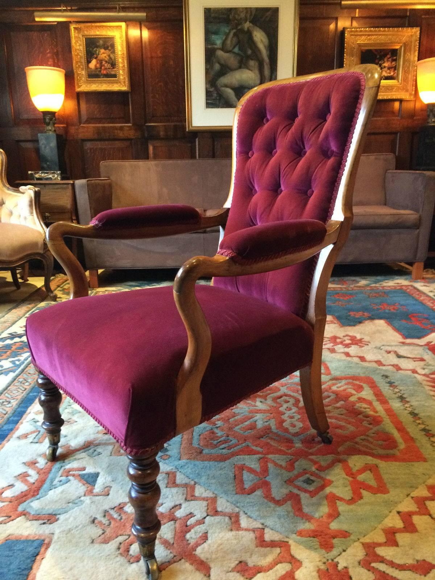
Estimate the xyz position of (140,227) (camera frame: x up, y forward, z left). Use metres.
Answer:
(0.17, 1.24, 0.22)

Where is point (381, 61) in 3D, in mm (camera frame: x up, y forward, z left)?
(1869, 3613, -1343)

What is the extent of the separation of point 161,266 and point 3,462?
1920mm

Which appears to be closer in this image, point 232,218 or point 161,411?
point 161,411

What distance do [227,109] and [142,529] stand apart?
11.1 feet

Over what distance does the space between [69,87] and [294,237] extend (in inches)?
134

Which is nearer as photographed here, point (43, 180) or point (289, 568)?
point (289, 568)

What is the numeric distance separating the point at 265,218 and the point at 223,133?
2.64m

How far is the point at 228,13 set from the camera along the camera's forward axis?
3.45m

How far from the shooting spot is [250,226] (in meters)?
1.36

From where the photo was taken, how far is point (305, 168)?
1.21 metres

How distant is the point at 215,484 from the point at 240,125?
41.9 inches

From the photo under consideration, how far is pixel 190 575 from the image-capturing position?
34.8 inches

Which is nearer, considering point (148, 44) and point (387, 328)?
point (387, 328)

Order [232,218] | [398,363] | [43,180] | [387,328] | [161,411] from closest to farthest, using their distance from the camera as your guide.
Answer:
[161,411]
[232,218]
[398,363]
[387,328]
[43,180]

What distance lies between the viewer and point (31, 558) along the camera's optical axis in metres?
0.93

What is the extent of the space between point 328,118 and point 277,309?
0.52 metres

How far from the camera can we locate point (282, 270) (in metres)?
1.17

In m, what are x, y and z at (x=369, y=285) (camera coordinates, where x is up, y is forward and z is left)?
(0.03, 2.96, -1.02)

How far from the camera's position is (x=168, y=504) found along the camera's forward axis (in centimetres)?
108

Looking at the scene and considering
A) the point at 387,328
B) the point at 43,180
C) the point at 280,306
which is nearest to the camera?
the point at 280,306

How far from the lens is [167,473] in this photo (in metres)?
1.19

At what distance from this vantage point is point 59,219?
3232 mm
